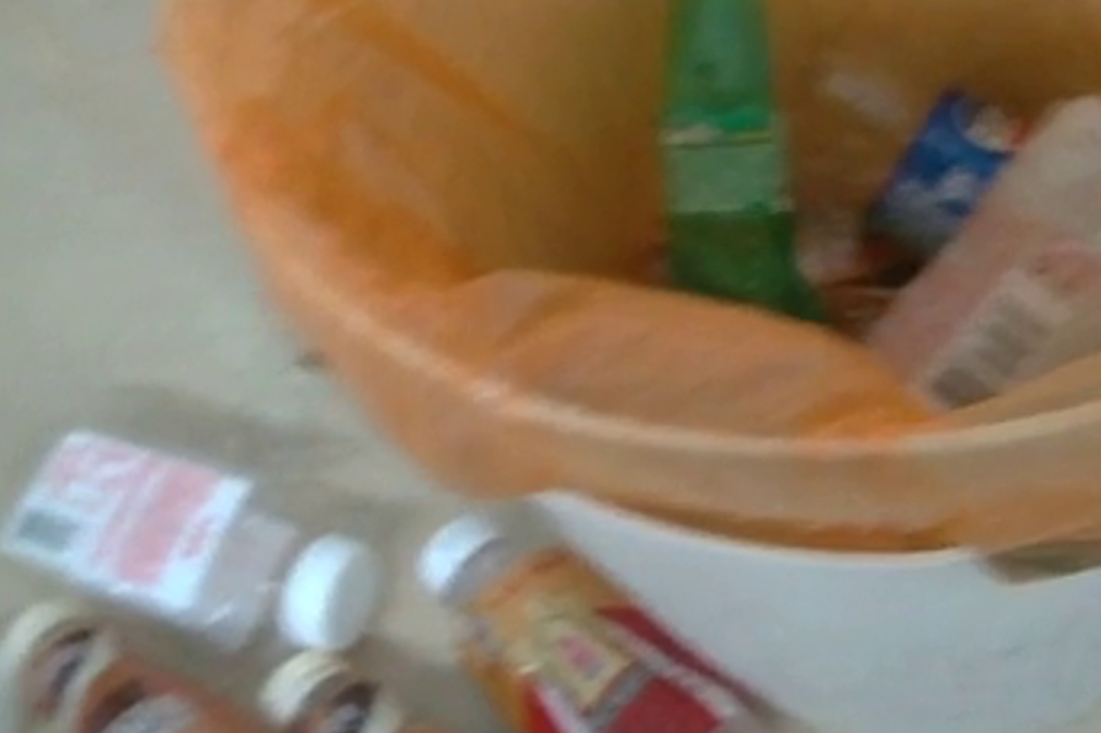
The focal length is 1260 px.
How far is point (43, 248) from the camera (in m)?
0.639
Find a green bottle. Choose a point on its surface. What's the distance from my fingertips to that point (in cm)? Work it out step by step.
Where the fingertips would meet: at (596, 664), depth ~ 9.4 cm
Green bottle: at (718, 129), depth ~ 37.1 cm
Ahead = object depth - fingertip depth = 37.1 - 9.4 = 27.7 cm
Right of the fingertips ~ 3.8 cm
Down from the fingertips ~ -5.7 cm
Distance = sqrt(ahead**2 + right**2 + down**2) = sqrt(27.7**2 + 3.8**2 + (-5.7)**2) = 28.5 cm
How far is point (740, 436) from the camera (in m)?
0.166
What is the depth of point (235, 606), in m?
0.464
